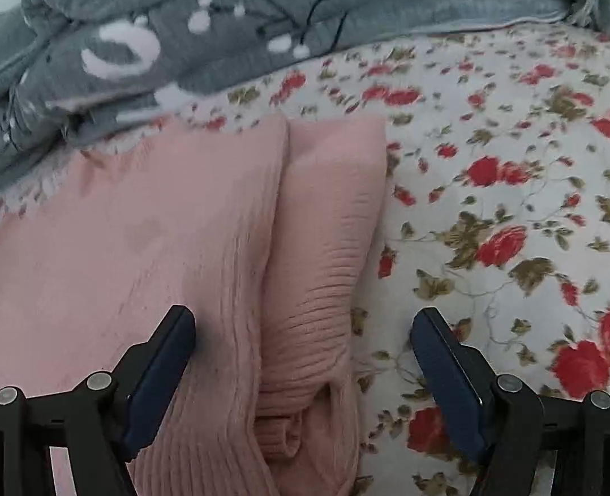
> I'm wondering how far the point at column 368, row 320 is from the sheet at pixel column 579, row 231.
9.8 centimeters.
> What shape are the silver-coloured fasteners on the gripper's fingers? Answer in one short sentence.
They are round.
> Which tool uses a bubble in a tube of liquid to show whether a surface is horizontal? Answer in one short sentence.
A spirit level uses a bubble to show whether a surface is horizontal.
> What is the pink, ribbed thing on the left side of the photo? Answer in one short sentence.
It is a folded piece of soft, ribbed fabric, possibly a garment.
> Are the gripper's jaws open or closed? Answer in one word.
Open
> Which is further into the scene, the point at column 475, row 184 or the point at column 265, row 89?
The point at column 265, row 89.
